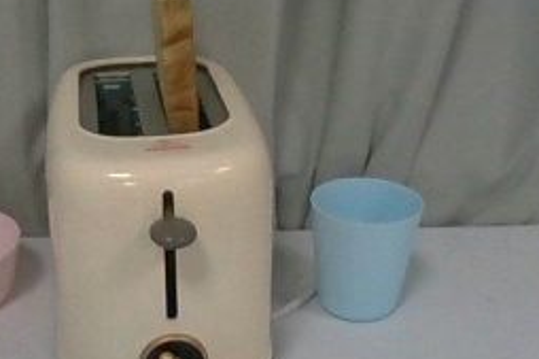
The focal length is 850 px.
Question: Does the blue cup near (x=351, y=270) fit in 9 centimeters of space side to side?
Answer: Yes.

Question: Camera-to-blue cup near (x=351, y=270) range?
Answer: Roughly 58.3 centimeters from the viewpoint.

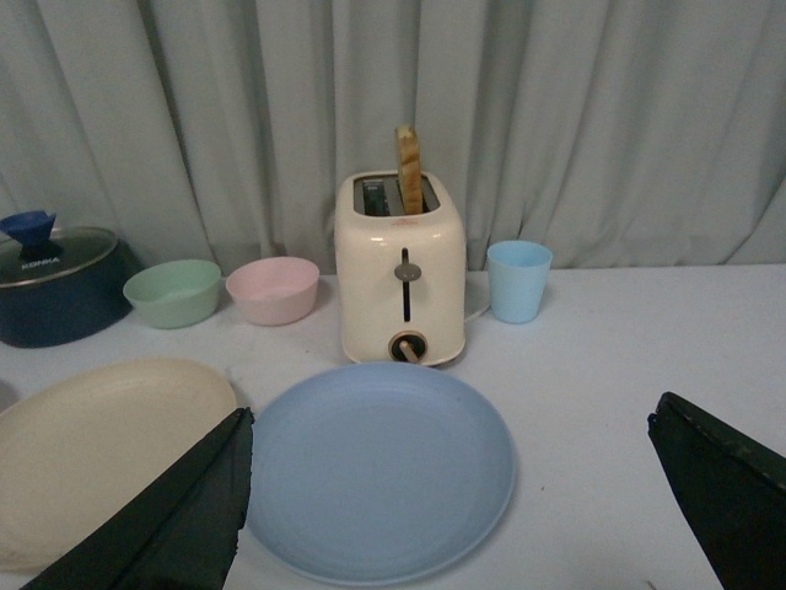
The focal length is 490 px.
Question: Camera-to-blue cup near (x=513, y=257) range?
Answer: Roughly 62.5 centimeters from the viewpoint.

